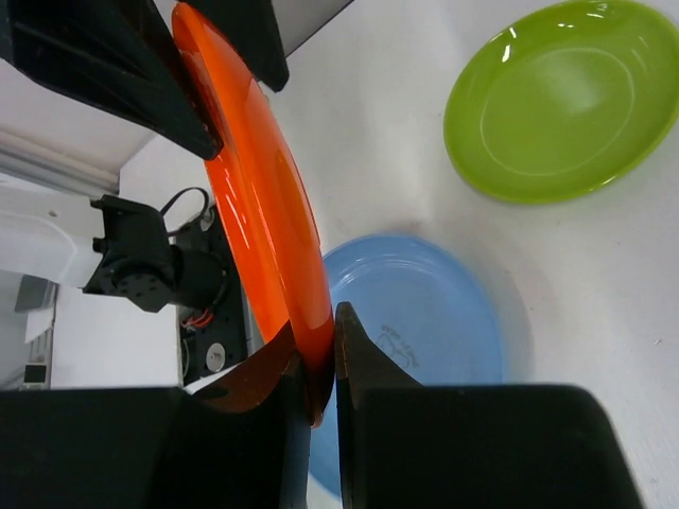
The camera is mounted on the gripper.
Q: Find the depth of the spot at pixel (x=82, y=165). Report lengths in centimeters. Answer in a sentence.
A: The camera sees the spot at pixel (x=82, y=165) at a depth of 67.0 cm.
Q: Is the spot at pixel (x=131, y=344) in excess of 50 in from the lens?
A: no
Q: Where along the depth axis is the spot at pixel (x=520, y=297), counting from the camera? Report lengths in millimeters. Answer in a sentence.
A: In this image, the depth of the spot at pixel (x=520, y=297) is roughly 281 mm.
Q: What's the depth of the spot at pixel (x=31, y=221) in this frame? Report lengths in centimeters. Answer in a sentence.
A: Along the camera's viewing axis, the spot at pixel (x=31, y=221) is 31.0 cm out.
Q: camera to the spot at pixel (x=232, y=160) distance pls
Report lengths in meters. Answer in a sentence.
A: The camera is separated from the spot at pixel (x=232, y=160) by 0.181 m.
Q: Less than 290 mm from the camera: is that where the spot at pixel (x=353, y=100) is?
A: no
